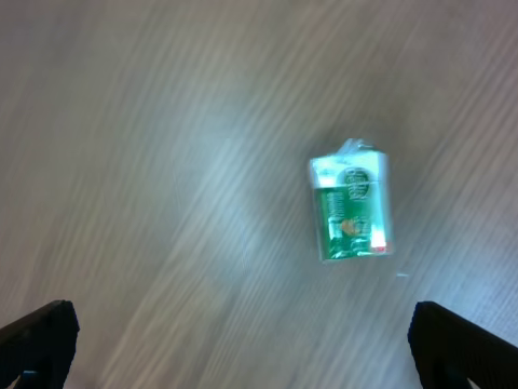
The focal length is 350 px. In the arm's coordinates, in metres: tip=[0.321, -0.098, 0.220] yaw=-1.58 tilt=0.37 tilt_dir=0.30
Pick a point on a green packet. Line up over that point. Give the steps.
Green packet: at (346, 172)
Going straight down, the gripper lands at: (268, 211)
Error right in the image ≈ 0.064 m
Error up in the image ≈ 0.037 m
Image right, in the arm's axes = (cos(yaw), sin(yaw)) = (cos(-1.58), sin(-1.58)) = (-0.009, -1.000)
Image up, in the arm's axes = (-sin(yaw), cos(yaw)) = (1.000, -0.009)
Move = error right * image right + error up * image up = 0.064 * (-0.009, -1.000) + 0.037 * (1.000, -0.009) = (0.036, -0.064) m
Goal = tip + move = (0.321, -0.098) + (0.036, -0.064) = (0.357, -0.162) m
Distance to move = sqrt(0.036^2 + (-0.064)^2) = 0.073 m
Lined up before the move (within 0.02 m)? 0.073 >= 0.02, so no
